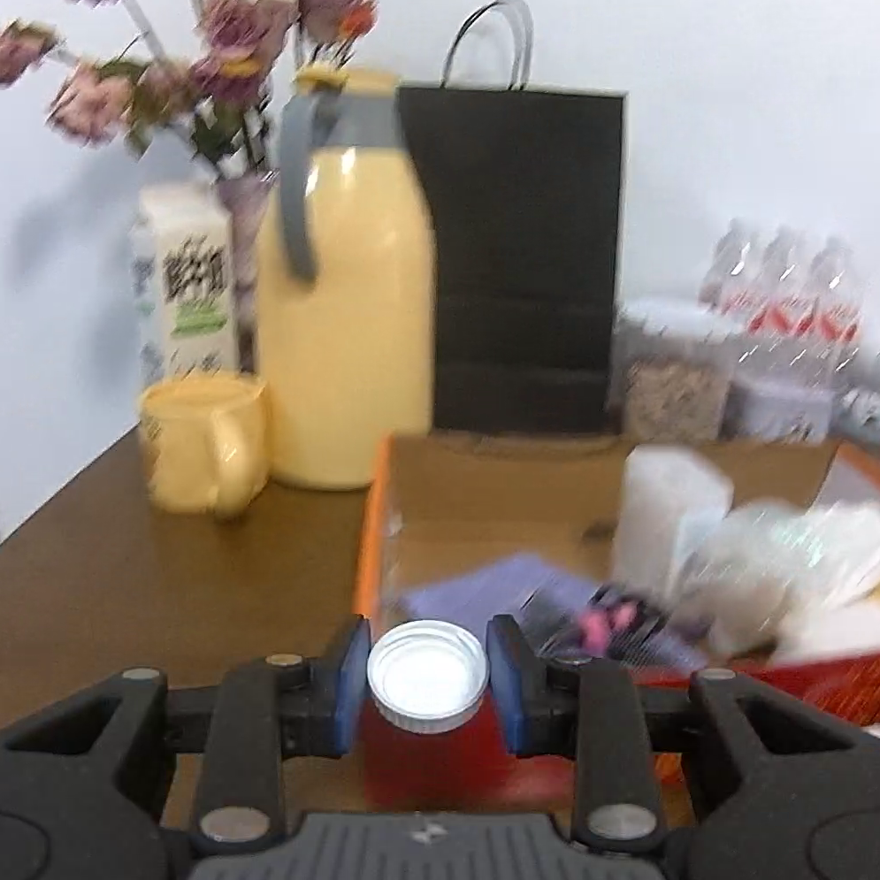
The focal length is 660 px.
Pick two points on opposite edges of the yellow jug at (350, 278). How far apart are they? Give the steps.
Real size ≈ 13.5 cm
Edges: (257, 278), (433, 278)
Size in pixels = 433 - 257 = 176 px
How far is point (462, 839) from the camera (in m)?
0.058
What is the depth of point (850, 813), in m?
0.053
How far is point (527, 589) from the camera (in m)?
0.366
